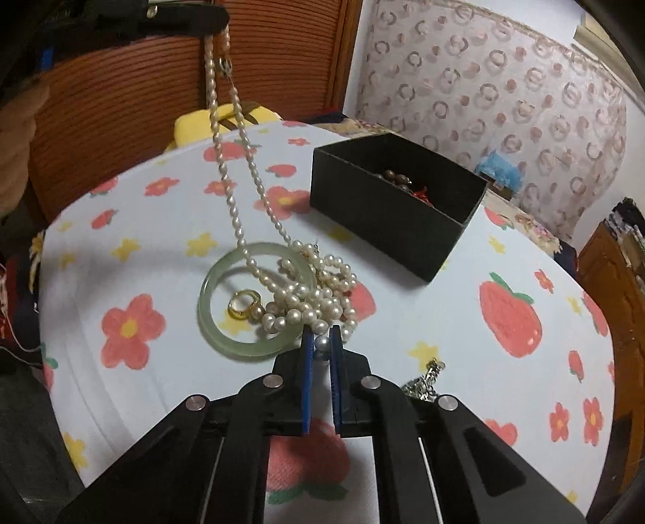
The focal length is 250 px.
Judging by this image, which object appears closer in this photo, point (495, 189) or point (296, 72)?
point (296, 72)

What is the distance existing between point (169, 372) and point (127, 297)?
7.0 centimetres

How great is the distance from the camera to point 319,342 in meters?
0.11

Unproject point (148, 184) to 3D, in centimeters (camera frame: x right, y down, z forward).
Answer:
(-21.0, -10.7, 23.4)

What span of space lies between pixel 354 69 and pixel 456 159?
1192mm

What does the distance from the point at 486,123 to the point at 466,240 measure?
191.4cm

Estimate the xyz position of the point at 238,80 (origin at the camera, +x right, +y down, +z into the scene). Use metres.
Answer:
(-0.314, -0.724, 0.688)

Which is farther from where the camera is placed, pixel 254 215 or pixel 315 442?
pixel 254 215

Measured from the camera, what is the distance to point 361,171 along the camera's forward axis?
163mm

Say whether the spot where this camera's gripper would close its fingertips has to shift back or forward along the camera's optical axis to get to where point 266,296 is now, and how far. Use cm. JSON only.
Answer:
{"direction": "forward", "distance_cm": 2.4}

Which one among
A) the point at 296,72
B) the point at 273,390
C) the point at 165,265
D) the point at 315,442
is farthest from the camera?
the point at 296,72

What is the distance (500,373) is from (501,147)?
2036 mm

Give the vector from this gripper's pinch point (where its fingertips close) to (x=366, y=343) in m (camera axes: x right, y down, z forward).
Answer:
(0.025, 0.005, 0.010)

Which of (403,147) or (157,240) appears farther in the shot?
(403,147)

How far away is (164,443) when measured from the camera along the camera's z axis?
4.6 centimetres

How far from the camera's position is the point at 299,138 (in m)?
0.35

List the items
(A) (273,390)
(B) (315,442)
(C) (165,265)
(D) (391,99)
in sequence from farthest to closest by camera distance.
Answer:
(D) (391,99) > (C) (165,265) > (B) (315,442) > (A) (273,390)

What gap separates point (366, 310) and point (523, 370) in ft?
0.44

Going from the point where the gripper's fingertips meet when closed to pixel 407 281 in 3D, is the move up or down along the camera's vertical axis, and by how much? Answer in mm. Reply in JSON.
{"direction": "up", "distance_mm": 29}

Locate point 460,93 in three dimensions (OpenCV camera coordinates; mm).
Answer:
(1069, -1367, 1306)

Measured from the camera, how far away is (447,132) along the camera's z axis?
157.7 centimetres

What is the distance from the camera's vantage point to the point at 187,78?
0.57 m

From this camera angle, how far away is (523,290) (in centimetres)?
18.3

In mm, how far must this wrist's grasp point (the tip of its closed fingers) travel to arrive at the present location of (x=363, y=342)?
26

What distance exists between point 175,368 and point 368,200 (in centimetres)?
16.7

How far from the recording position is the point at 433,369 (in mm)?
130

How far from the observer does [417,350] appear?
0.455 feet
